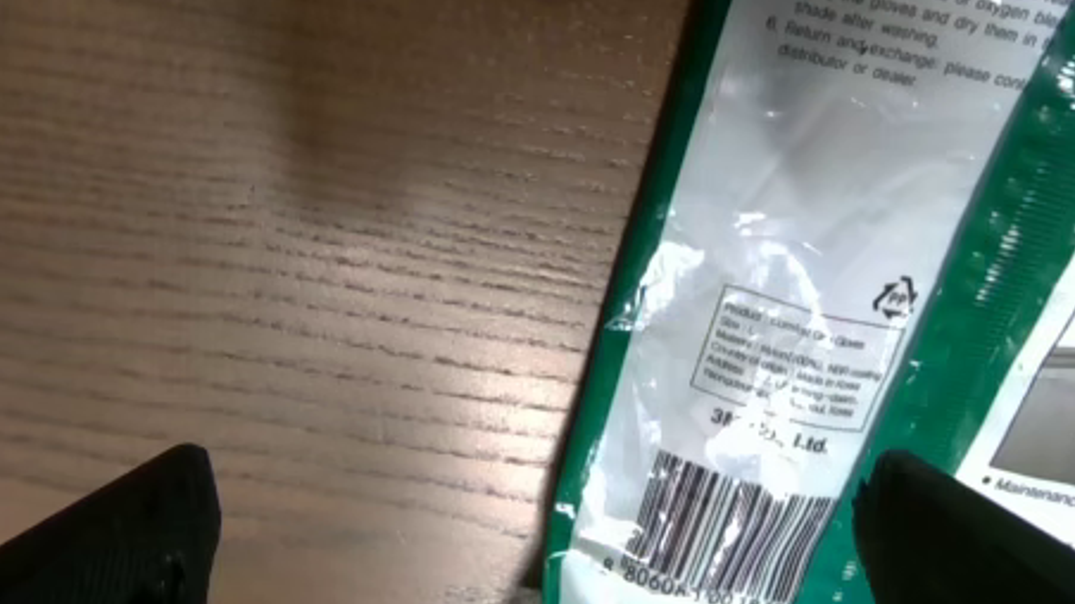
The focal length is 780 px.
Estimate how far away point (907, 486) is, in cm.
8.3
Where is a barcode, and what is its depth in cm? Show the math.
Location: (726, 538)
Endpoints: (641, 510), (808, 557)
Size in pixels = sqrt((808 - 641)^2 + (557 - 510)^2) = 173 px
Actual size: about 3.6 cm
Depth = focal length * actual size / size in pixels = 780 * 3.6 / 173 = 16.2 cm
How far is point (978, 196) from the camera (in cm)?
13.1
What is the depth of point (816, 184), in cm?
13.3
